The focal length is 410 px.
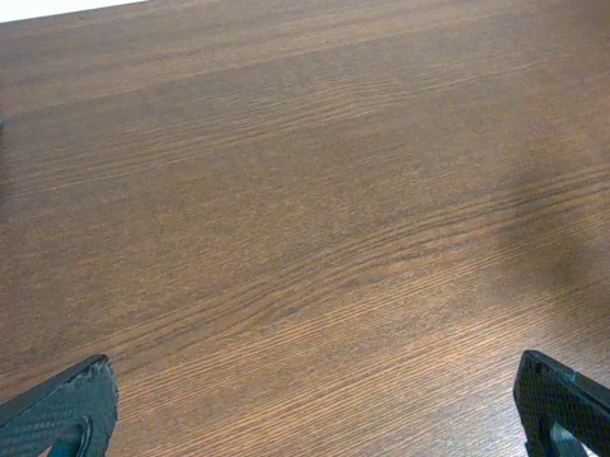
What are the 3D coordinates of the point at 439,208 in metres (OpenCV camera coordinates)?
(0.120, -0.018, 0.366)

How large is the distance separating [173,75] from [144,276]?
0.226 metres

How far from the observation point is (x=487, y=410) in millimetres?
283

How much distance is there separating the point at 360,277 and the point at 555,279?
0.165 meters

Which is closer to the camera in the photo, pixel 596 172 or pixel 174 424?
pixel 174 424

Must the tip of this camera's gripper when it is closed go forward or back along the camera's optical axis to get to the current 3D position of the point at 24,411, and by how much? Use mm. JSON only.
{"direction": "back", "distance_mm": 26}

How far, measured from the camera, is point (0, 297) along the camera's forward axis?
307mm

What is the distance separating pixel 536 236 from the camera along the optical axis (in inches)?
14.00

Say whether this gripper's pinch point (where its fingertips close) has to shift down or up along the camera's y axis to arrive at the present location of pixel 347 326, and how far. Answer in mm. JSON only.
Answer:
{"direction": "down", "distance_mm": 40}

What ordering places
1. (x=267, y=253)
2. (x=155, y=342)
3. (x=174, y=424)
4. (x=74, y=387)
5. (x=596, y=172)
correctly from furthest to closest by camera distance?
(x=596, y=172), (x=267, y=253), (x=155, y=342), (x=174, y=424), (x=74, y=387)

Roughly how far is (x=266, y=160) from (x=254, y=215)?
0.197 ft

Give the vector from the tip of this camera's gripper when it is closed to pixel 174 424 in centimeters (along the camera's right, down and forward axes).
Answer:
(-8.7, 9.4, 17.5)

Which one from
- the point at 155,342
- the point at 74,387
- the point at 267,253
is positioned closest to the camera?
the point at 74,387

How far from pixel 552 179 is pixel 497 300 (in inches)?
5.89

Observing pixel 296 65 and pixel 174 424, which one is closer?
pixel 174 424

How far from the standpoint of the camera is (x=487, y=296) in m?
0.325

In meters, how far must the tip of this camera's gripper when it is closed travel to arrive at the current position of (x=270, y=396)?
0.205

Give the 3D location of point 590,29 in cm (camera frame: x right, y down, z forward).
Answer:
(36.9, -25.7, 51.6)

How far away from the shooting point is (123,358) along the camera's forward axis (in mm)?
290

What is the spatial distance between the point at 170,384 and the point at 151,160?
0.197 metres

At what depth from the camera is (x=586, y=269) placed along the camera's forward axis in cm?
34.1

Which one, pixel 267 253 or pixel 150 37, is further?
pixel 150 37

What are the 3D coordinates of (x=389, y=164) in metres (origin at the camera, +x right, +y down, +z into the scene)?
(0.080, -0.061, 0.388)

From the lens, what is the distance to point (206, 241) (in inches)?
13.28

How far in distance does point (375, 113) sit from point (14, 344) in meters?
0.363

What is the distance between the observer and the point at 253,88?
429 millimetres

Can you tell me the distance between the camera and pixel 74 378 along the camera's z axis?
82 millimetres
